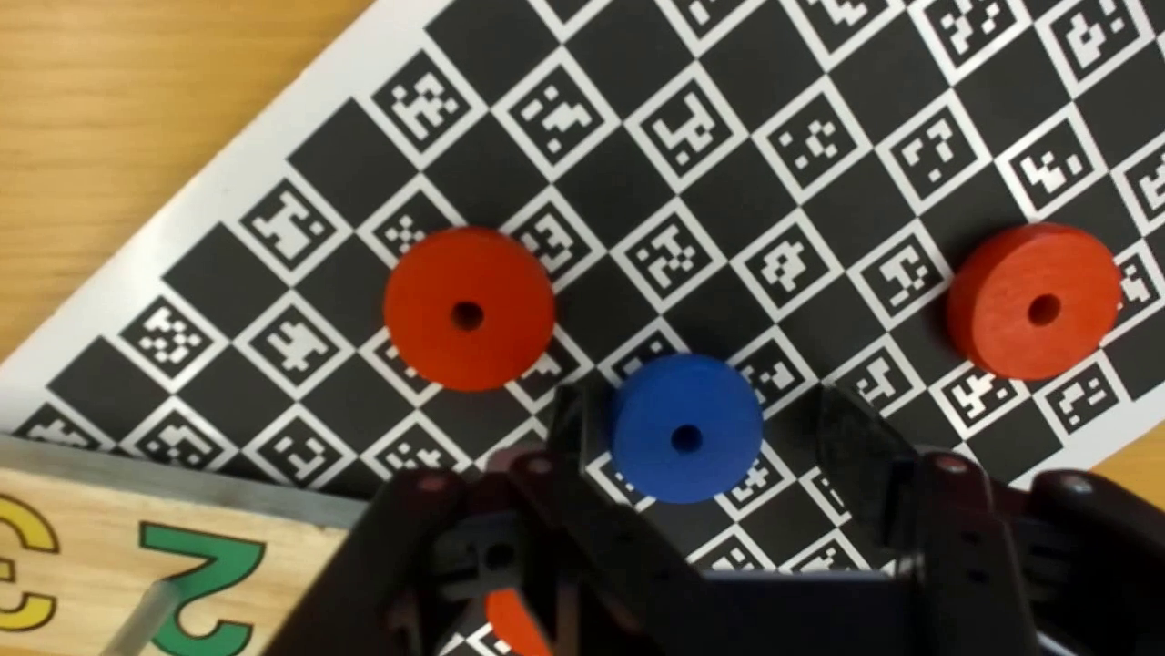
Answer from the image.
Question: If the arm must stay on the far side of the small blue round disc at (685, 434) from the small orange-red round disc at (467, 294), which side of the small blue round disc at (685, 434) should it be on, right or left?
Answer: right

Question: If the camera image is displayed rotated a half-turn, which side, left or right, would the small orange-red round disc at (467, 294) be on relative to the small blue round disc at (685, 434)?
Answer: right

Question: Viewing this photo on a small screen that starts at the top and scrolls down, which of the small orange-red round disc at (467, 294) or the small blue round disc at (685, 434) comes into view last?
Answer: the small blue round disc

